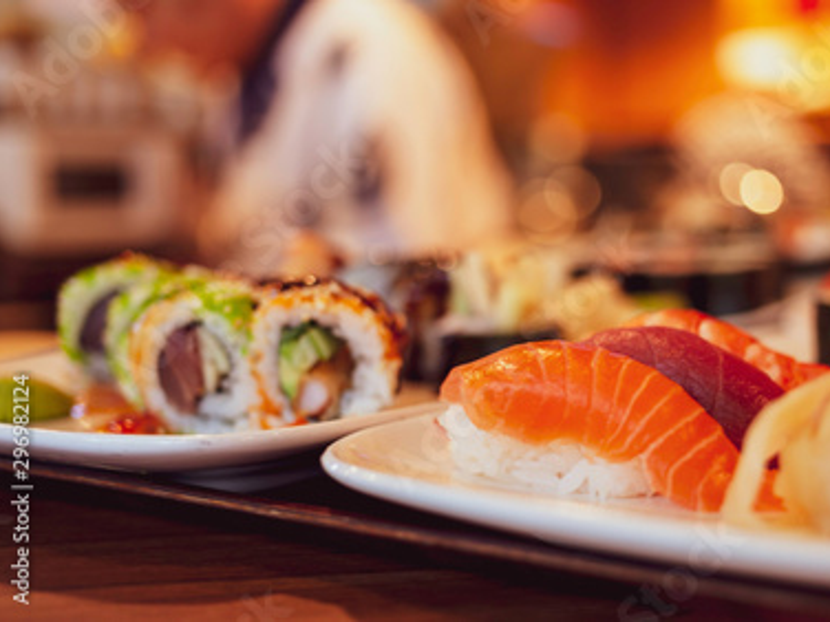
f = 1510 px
Jaw opening for the salmon nigiri seen at (597,415)?
Answer:
It's about 1.1 in across.
How wide do my fingers need to spread to hold the avocado topped roll seen at (323,354)?
Answer:
Approximately 1.5 in.
The salmon nigiri seen at (597,415) is how far from the camera?
Answer:
Depth: 13.0 in.
How far is the salmon nigiri seen at (597,415) to the avocado topped roll seen at (323,354)?
Answer:
Looks like 3.6 in.
For this image, determine the depth of the avocado topped roll seen at (323,354).
Answer:
Its depth is about 15.3 in.
